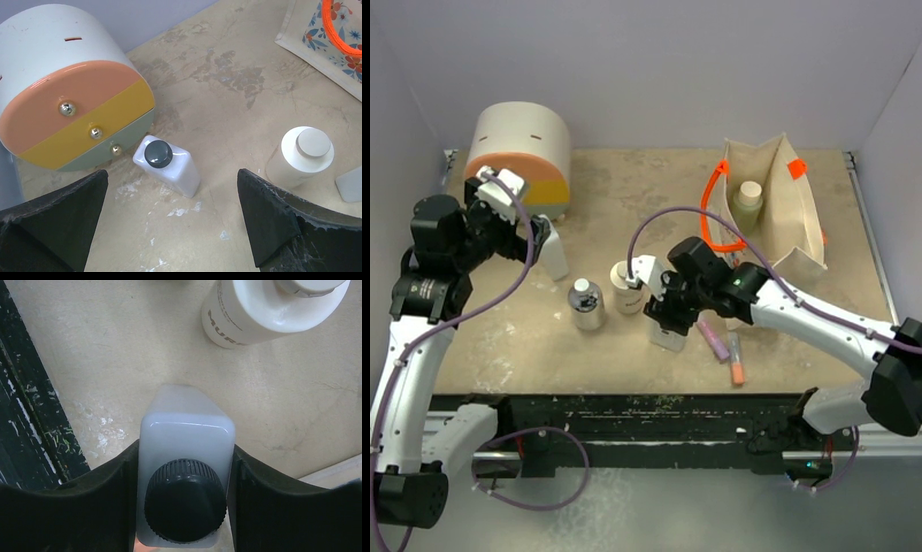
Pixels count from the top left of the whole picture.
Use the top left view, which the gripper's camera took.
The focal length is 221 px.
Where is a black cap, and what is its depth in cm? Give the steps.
Position in the image: (166, 163)
Edge pixels: (151, 143), (166, 166)
Span in the image = sqrt((166 - 151)^2 + (166 - 143)^2) = 27 px
Real span: about 3.6 cm
Distance = focal length * real span / span in the image = 221 * 3.6 / 27 = 29.5 cm
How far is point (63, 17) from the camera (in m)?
0.33
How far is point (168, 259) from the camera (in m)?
0.40
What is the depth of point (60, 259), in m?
0.09
